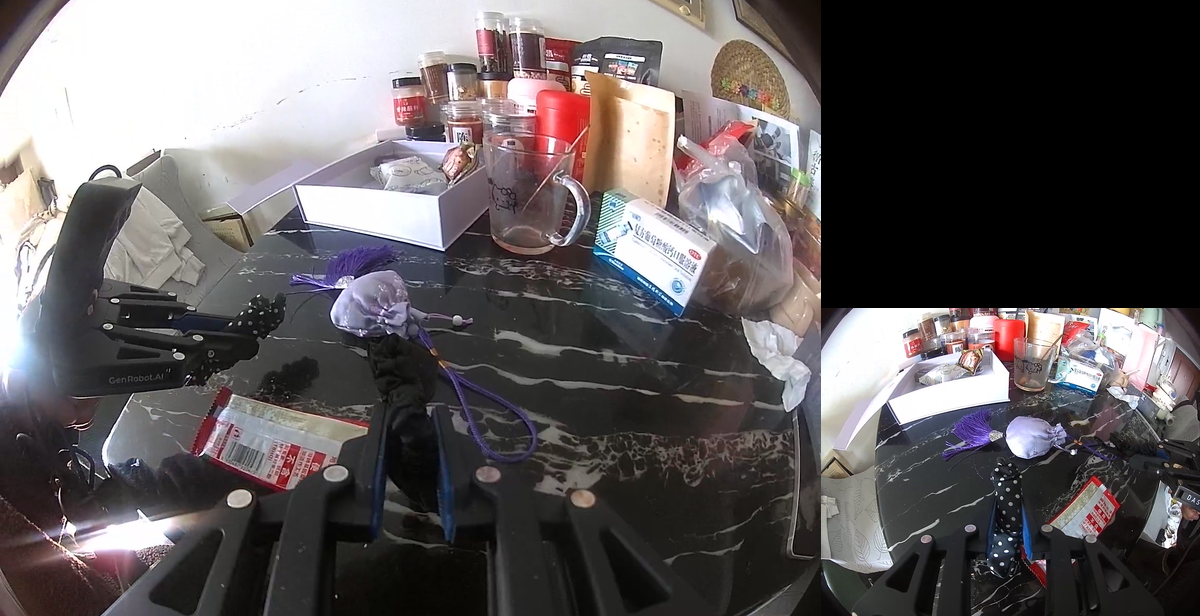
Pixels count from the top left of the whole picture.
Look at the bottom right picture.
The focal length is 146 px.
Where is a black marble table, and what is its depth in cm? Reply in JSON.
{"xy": [920, 483], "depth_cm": 16.2}
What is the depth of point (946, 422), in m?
0.225
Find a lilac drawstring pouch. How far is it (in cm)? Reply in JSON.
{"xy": [1029, 438], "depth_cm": 16.9}
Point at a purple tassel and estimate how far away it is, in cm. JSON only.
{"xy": [972, 434], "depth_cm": 20.6}
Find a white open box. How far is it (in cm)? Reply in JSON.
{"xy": [949, 386], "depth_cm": 20.0}
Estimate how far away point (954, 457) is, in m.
0.186
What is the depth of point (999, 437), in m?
0.191
